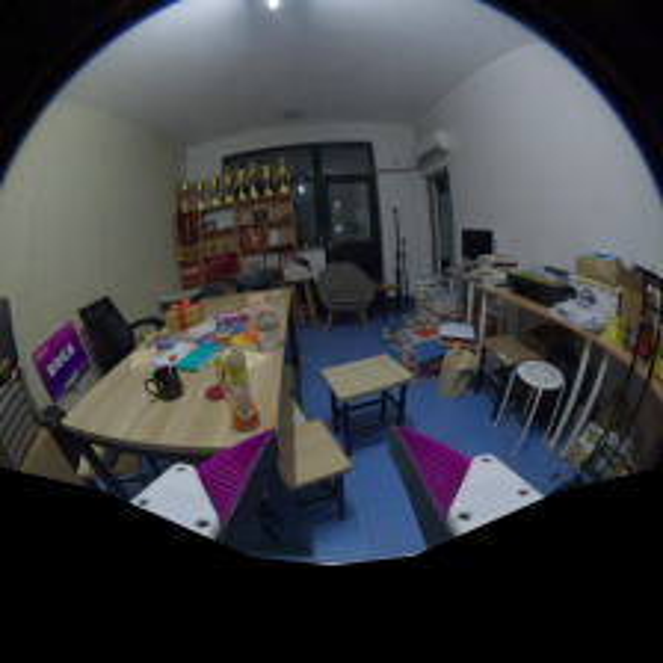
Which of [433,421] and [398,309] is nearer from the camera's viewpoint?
[433,421]

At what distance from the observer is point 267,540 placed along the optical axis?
0.831 meters

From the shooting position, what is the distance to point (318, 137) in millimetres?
3201

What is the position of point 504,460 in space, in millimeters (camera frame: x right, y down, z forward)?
(999, 751, 1094)

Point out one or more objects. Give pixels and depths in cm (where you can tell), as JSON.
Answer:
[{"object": "wooden chair", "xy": [306, 451], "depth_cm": 85.0}, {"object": "cluttered desk", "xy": [578, 306]}, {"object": "white stool", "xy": [537, 386], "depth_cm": 97.4}, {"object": "small low table", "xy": [365, 374], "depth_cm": 134.3}, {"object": "long wooden table", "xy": [119, 415], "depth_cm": 54.2}, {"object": "bookshelf", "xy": [238, 223], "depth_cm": 327.7}]

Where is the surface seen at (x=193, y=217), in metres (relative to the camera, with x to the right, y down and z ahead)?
(-2.049, -1.676, 3.188)

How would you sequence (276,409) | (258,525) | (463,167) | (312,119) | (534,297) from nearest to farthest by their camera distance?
1. (276,409)
2. (258,525)
3. (534,297)
4. (463,167)
5. (312,119)

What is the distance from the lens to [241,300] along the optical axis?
6.238 feet

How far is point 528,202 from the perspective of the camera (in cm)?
141.3

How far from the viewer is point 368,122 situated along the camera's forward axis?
3132mm

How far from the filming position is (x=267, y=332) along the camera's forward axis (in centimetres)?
93.8

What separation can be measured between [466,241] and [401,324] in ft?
4.514

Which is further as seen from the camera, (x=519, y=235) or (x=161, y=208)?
(x=161, y=208)

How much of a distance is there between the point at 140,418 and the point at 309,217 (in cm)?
371.3

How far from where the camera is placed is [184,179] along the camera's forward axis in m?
3.162

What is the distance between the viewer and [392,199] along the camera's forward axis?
3669 mm

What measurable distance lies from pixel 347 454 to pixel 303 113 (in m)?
4.102

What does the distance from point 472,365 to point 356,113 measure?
12.217 feet
